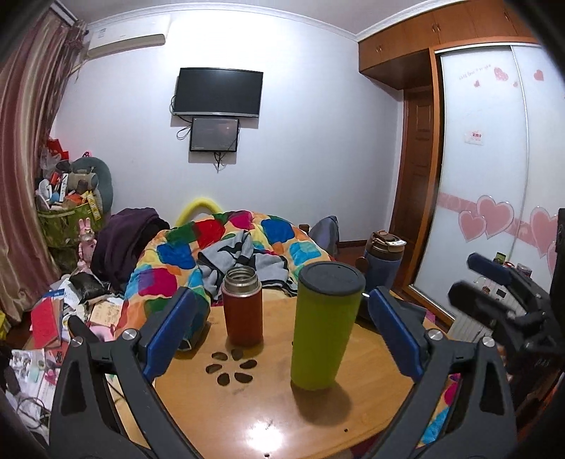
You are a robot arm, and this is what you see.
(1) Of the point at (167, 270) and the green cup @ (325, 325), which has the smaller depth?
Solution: That's the green cup @ (325, 325).
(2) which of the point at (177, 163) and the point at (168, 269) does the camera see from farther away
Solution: The point at (177, 163) sits farther back.
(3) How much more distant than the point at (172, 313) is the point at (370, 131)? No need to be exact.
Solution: The gap is 208 cm.
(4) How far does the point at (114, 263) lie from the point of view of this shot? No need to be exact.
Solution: I'd say 65 cm.
